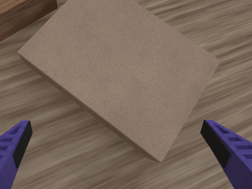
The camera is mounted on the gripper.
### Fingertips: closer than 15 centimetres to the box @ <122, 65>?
Yes.

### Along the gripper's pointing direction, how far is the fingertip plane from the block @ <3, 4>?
Around 11.2 centimetres to go.

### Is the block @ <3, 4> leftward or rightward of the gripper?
Going by the photo, left.

